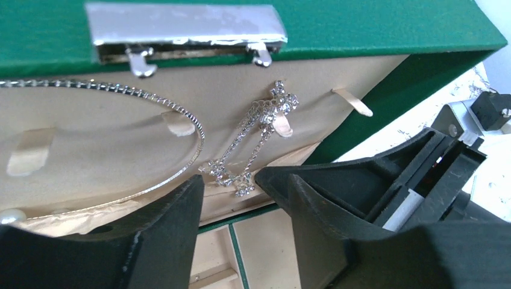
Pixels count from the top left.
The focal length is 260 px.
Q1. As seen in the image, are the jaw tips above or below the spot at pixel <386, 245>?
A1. above

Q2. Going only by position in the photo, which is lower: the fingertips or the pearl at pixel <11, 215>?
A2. the pearl at pixel <11, 215>

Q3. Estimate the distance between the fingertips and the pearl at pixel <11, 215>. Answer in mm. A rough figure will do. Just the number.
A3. 110

